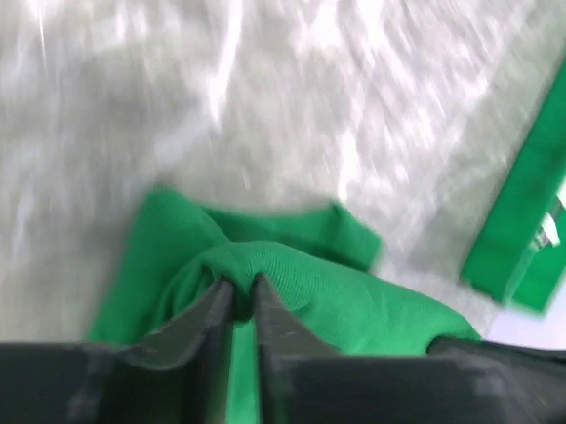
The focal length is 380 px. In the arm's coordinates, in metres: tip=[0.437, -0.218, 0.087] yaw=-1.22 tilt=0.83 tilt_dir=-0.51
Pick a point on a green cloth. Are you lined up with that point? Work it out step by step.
Green cloth: pixel (149, 289)
Spot straight below the gripper: (189, 246)
Error right in the image ~ -0.018 m
Error up in the image ~ -0.021 m
Image right, in the arm's axes = (cos(yaw), sin(yaw)) = (cos(-1.22), sin(-1.22)) = (0.344, -0.939)
Image up, in the arm's axes = (-sin(yaw), cos(yaw)) = (0.939, 0.344)
Move = error right * image right + error up * image up = -0.018 * (0.344, -0.939) + (-0.021) * (0.939, 0.344) = (-0.026, 0.010) m
Target = tip + move = (0.437, -0.218) + (-0.026, 0.010) = (0.411, -0.208) m
Distance to move = sqrt((-0.026)**2 + 0.010**2) = 0.028 m
Lined up (within 0.02 m)? 0.028 >= 0.02, so no
